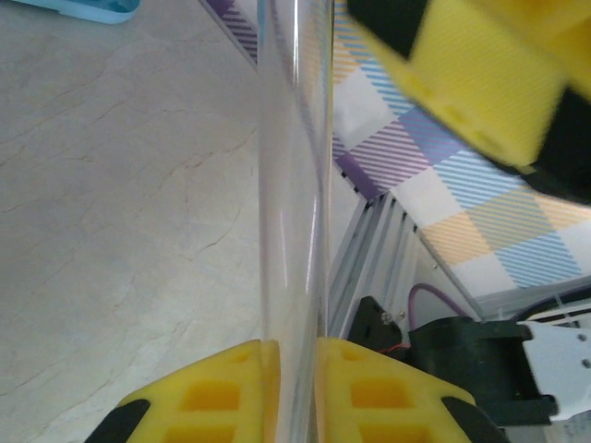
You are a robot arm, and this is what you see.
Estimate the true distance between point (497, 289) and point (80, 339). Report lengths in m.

0.612 m.

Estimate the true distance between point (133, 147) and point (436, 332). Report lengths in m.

0.269 m.

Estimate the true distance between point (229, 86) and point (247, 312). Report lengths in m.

0.245 m.

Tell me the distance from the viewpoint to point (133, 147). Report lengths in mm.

282 mm.

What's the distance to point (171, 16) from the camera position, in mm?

374 mm.

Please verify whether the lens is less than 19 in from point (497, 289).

No.

